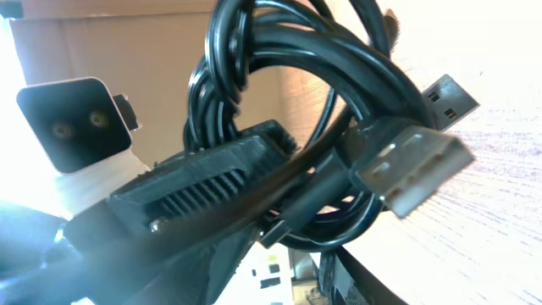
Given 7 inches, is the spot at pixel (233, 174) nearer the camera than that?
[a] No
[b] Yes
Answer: [b] Yes
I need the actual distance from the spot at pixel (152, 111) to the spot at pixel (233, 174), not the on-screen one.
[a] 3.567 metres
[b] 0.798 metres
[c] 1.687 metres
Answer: [b] 0.798 metres
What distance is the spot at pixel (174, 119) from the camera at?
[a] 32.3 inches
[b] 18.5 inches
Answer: [a] 32.3 inches
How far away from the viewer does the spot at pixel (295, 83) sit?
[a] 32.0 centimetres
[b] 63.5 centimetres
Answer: [b] 63.5 centimetres
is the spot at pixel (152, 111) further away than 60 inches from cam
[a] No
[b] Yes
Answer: [a] No
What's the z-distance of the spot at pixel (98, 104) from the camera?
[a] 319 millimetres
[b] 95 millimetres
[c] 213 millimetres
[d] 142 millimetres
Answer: [d] 142 millimetres
